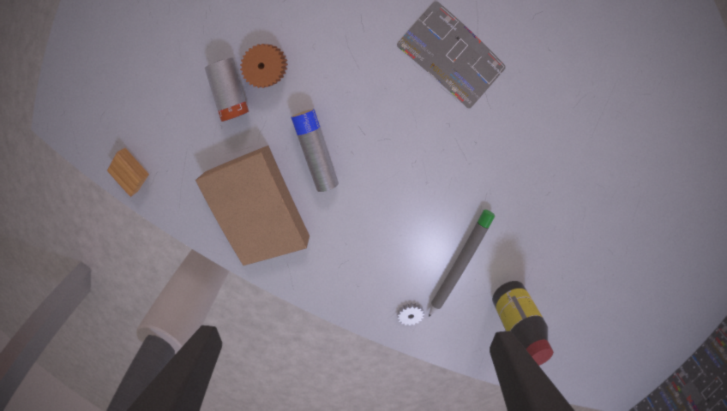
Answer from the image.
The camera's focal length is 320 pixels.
| sideways move to the battery at x=226, y=89 | 11 cm left |
| TCP to the bottle at x=523, y=319 along tool axis | 14 cm |
| forward distance from the jaw tips along the gripper's pointing direction to the gear at x=410, y=313 | 19 cm |
| fingertip plane to the battery at x=226, y=89 | 17 cm |
